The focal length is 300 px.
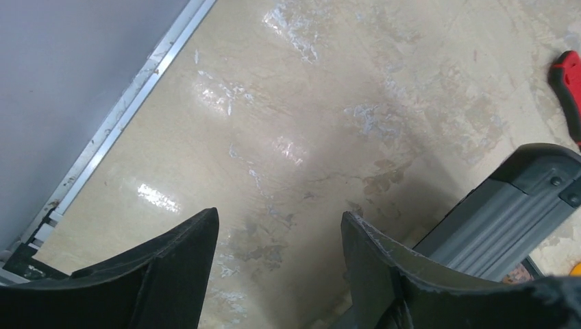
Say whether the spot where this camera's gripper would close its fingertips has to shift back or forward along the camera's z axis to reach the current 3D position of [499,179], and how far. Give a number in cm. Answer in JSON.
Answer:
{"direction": "forward", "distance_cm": 5.4}

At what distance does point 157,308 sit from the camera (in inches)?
3.13

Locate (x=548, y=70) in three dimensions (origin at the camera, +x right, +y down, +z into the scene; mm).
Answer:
(350, -131, 403)

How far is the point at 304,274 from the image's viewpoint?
398 millimetres

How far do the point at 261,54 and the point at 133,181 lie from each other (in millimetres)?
204

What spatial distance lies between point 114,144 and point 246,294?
0.802 ft

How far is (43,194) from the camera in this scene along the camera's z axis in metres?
0.308

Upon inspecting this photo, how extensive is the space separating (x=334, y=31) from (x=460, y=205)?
238 millimetres

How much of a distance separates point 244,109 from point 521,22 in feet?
1.237

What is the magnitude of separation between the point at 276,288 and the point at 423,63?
348mm

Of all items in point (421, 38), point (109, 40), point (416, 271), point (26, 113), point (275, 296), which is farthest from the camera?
point (275, 296)

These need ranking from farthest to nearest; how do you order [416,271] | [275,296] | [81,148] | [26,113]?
1. [275,296]
2. [81,148]
3. [26,113]
4. [416,271]

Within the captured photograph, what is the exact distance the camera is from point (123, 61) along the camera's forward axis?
27.1 cm

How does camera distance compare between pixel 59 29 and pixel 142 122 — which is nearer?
pixel 59 29

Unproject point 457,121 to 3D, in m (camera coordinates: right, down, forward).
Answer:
(0.218, -0.059, 0.394)

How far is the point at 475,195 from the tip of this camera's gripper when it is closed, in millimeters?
147

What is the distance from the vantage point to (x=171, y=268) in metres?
0.088

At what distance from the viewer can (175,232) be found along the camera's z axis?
107 mm

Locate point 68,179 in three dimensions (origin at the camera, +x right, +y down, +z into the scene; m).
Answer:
(-0.250, 0.016, 0.324)

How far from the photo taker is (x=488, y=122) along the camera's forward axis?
1.321ft

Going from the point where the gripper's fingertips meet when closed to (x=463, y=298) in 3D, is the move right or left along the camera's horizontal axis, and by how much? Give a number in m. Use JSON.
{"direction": "right", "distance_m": 0.033}

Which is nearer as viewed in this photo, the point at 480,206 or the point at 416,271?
the point at 416,271

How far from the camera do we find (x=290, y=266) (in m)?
0.392

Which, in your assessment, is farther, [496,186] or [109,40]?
[109,40]

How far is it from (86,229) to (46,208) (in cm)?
4.7

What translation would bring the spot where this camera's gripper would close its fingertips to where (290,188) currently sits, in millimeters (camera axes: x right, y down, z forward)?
(3, 3, 222)

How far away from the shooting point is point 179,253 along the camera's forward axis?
9.5 centimetres
